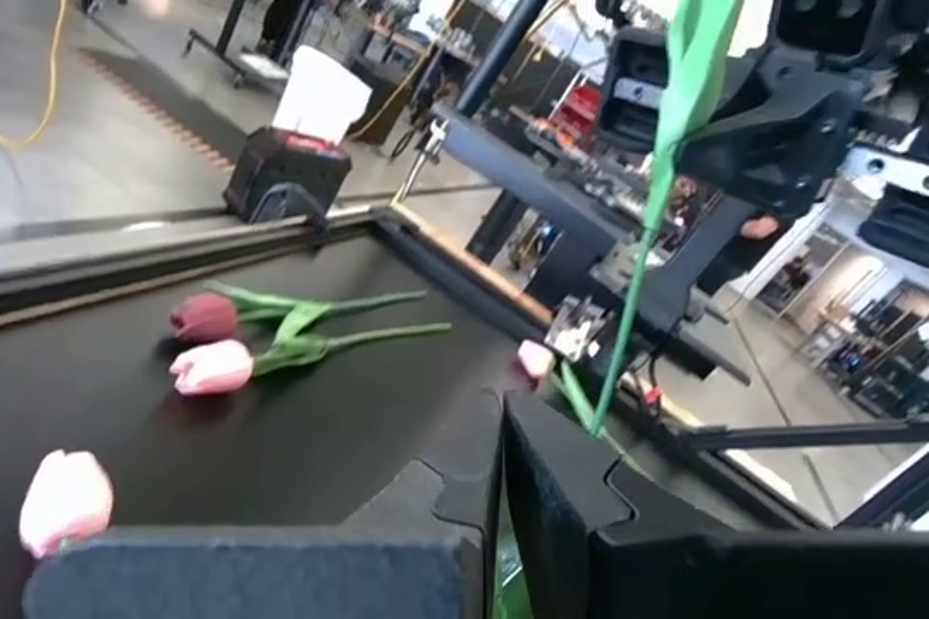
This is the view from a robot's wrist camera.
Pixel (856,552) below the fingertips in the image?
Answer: Yes.
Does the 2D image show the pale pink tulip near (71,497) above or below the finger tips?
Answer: In the 2D image, the pale pink tulip near (71,497) is below the finger tips.
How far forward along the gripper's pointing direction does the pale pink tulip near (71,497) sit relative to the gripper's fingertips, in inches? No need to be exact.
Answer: Around 4 in to go.
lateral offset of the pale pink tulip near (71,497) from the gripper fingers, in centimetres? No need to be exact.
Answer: 17 cm left to line up with the pale pink tulip near (71,497).
